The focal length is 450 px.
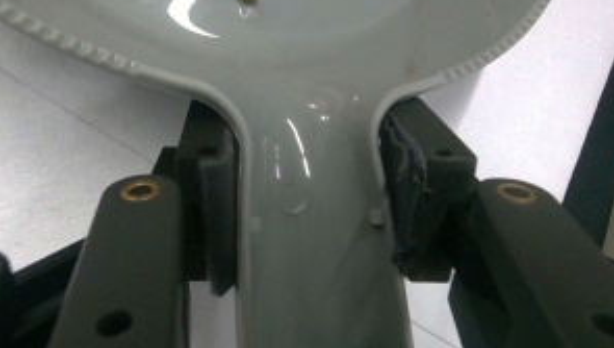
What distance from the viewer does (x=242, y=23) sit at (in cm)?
10.8

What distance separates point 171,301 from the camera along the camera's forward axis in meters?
0.05

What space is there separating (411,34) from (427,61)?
15mm

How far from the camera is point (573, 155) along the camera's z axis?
0.15 m

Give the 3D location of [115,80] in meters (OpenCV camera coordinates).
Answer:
(-0.047, -0.023, 0.108)

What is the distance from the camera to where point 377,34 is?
118 millimetres

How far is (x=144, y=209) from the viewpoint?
0.07 metres

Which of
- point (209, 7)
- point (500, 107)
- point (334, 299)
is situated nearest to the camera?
point (334, 299)

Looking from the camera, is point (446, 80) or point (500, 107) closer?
point (446, 80)

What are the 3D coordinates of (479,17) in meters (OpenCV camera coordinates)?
(0.041, -0.037, 0.110)

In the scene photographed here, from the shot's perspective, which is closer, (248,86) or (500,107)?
(248,86)

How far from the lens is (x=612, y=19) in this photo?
16.7 centimetres

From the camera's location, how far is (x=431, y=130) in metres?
0.08

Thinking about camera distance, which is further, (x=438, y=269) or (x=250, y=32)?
(x=250, y=32)

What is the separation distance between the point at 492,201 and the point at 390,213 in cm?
1.9

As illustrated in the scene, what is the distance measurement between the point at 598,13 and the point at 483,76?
58mm

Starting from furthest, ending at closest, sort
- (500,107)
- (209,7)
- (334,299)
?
(500,107)
(209,7)
(334,299)

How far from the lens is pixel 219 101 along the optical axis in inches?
3.33

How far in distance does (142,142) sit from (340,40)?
0.06 meters

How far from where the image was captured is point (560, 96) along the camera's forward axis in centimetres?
15.4

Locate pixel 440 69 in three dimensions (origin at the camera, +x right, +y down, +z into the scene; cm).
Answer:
(2.8, -2.2, 9.8)

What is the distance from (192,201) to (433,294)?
0.08m
